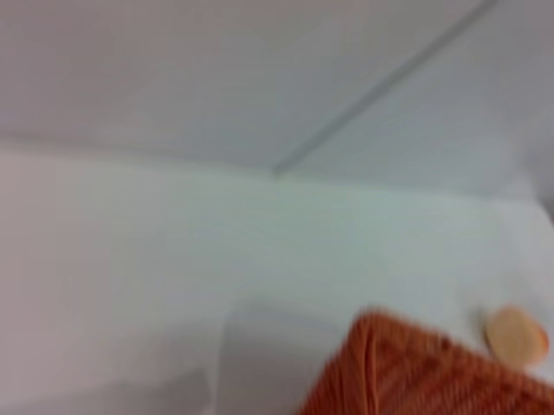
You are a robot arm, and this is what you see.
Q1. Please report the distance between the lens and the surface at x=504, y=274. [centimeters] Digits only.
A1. 65.5

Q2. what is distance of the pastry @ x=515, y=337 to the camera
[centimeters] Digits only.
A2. 53.3

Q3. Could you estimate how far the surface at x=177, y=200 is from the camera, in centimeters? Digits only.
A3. 40.0

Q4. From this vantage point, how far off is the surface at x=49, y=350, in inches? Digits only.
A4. 11.6

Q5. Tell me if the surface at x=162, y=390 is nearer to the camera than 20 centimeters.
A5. no

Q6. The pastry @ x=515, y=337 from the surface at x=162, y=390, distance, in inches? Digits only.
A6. 14.8

